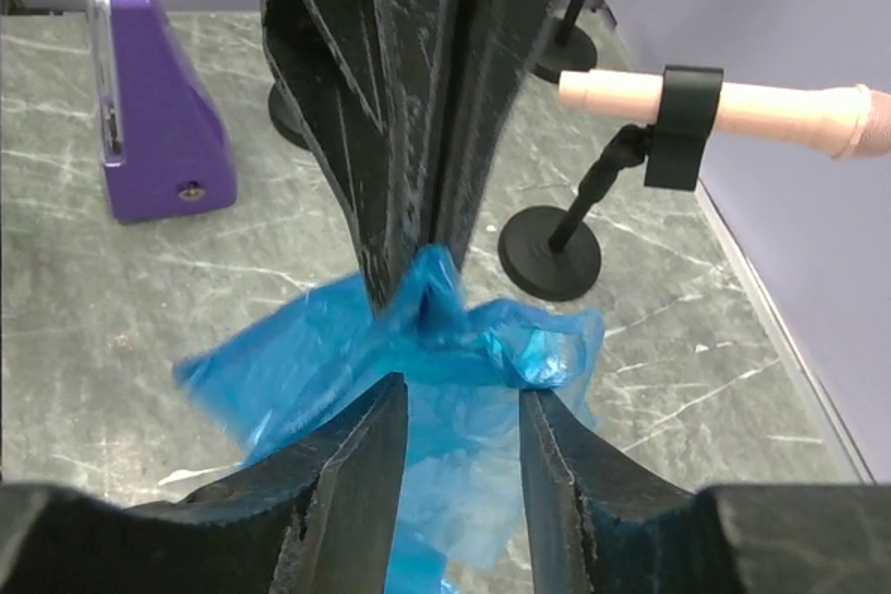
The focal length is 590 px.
Input: Sideways distance, fingertips to the crinkled bag at x=503, y=336? (in m) No need to be exact. Reply in plain English.
Output: Approximately 0.01 m to the right.
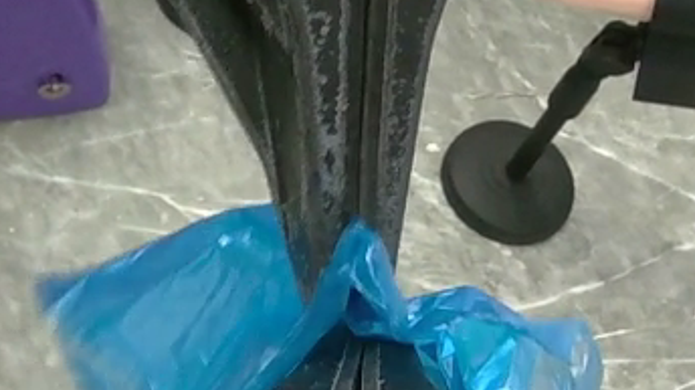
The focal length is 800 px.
Input: Sideways distance, fingertips to the crinkled bag at x=176, y=332? (in m) No need to be exact. Reply in plain English.
Output: Approximately 0.03 m to the left.
